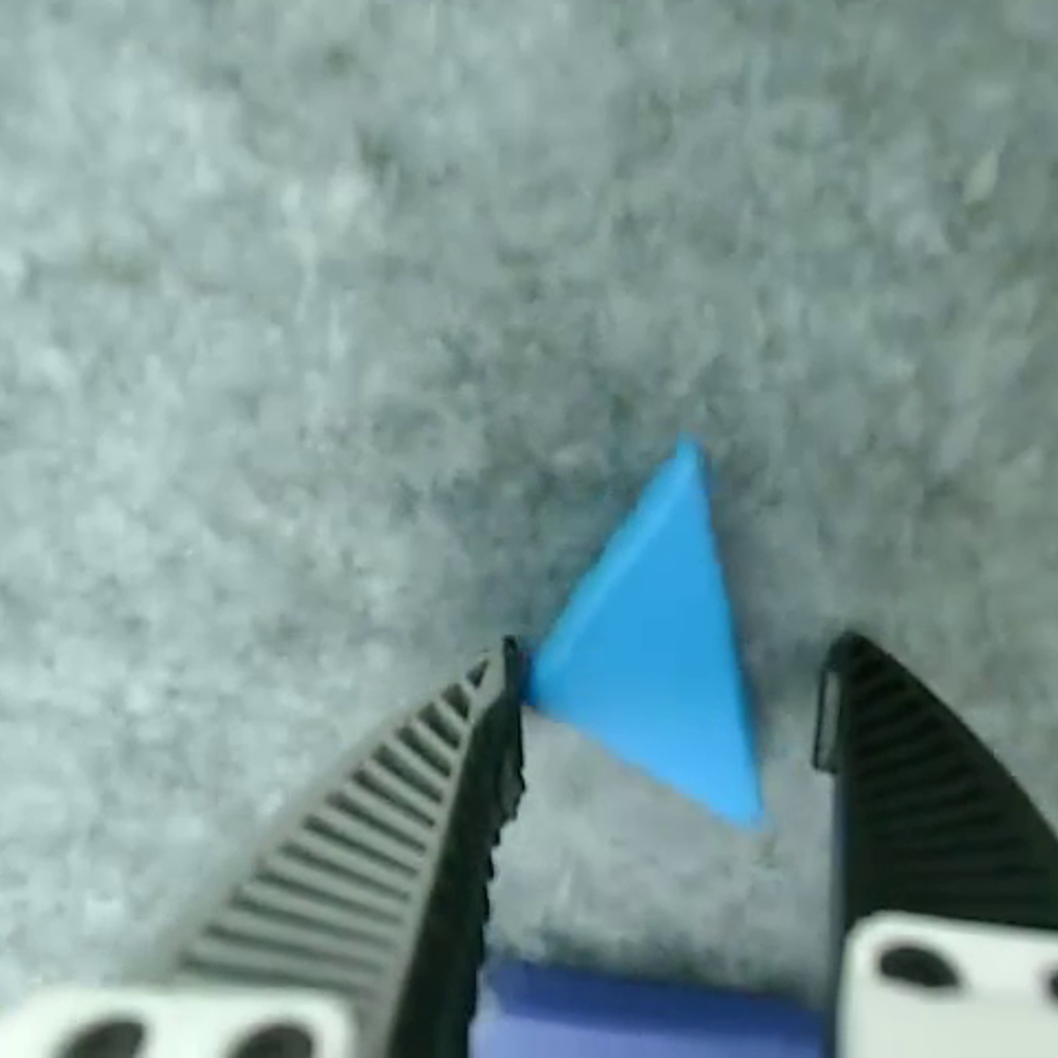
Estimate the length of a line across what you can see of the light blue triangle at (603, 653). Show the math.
Physical size ≈ 2.5 cm
Endpoints: (529, 667), (734, 629)
Apparent size = √((734 − 529)² + (667 − 629)²) = 208 px
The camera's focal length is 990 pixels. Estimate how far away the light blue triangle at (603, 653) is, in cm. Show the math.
Distance from the camera = focal length × physical size ÷ apparent size = 990 × 2.5 ÷ 208 = 11.9 cm
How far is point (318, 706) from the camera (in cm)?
12.0
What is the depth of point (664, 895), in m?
0.135
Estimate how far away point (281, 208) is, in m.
0.099
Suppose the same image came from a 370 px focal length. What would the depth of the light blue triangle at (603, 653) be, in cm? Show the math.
Distance from the camera = focal length × physical size ÷ apparent size = 370 × 2.5 ÷ 208 = 4.4 cm
